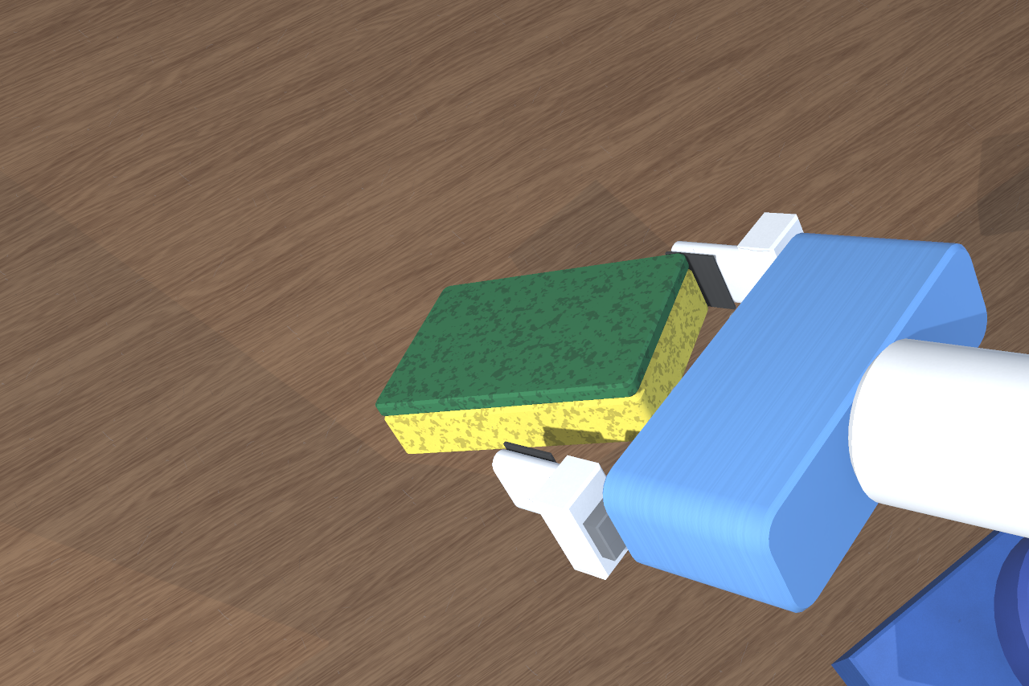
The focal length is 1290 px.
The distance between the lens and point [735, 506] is 34 cm.
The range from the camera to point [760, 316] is 39 cm.
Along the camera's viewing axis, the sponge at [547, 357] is 44 cm out.
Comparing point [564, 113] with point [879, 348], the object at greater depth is point [564, 113].
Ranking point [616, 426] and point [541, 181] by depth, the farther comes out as point [541, 181].
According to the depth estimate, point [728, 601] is 155 cm from the camera.
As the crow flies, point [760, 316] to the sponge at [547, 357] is 8 cm.
